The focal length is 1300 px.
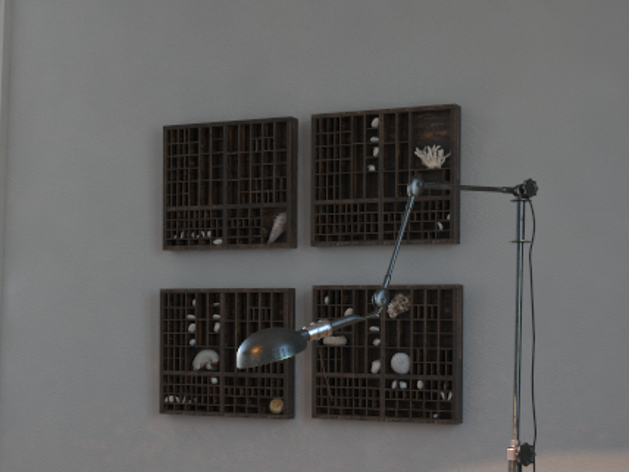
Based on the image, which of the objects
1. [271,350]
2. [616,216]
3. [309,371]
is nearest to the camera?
[271,350]

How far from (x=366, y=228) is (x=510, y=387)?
653mm

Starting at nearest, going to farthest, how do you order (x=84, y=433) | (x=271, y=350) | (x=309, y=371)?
(x=271, y=350) → (x=309, y=371) → (x=84, y=433)

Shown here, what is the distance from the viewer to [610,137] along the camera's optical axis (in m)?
3.83

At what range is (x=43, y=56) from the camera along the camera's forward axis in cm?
467

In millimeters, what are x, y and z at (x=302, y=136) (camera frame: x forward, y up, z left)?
(4222, 318, 42)

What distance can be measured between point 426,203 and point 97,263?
1.21 metres

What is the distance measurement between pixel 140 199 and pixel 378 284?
0.92 m

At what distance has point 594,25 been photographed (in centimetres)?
388

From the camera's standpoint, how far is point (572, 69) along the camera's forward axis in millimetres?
3893

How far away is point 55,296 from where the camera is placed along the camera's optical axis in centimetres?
454

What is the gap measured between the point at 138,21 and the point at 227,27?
0.35m

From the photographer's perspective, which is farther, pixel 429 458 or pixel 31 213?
pixel 31 213

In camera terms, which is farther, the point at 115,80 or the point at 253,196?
the point at 115,80

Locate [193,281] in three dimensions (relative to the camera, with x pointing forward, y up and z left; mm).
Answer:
(4323, -152, 404)

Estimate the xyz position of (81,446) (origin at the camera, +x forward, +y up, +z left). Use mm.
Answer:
(4428, -726, 805)

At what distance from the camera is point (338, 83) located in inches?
165

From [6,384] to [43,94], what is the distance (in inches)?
41.1

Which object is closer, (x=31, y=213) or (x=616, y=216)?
(x=616, y=216)

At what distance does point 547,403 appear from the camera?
3806 millimetres

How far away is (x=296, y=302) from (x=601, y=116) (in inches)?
42.7

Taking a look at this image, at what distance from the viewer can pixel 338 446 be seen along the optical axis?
405 centimetres

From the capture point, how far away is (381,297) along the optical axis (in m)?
2.89
